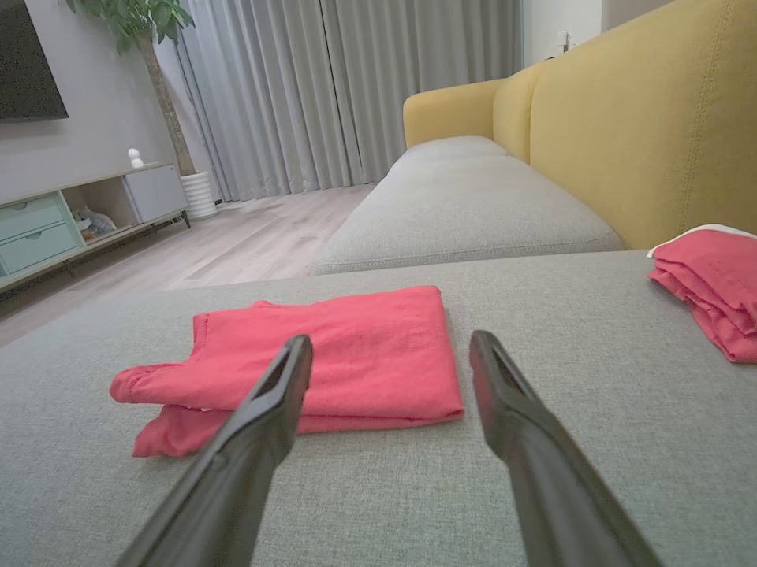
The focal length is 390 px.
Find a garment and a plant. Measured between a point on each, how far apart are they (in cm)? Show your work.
Garment: pixel (382, 387), depth ≈ 24.4 cm
Plant: pixel (141, 20), depth ≈ 272.7 cm
Difference across the image ≈ 281.7 cm
Depth difference = 272.7 - 24.4 = 248.3 cm
Straight-line distance = √(difference across the image² + depth difference²) = √(281.7² + 248.3²) = 375.5 cm
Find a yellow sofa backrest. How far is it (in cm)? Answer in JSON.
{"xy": [705, 119], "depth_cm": 48.4}
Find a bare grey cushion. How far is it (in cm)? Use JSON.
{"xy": [464, 205], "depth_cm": 77.9}
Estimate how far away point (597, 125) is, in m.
0.79
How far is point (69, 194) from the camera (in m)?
2.35
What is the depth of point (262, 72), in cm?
347.1
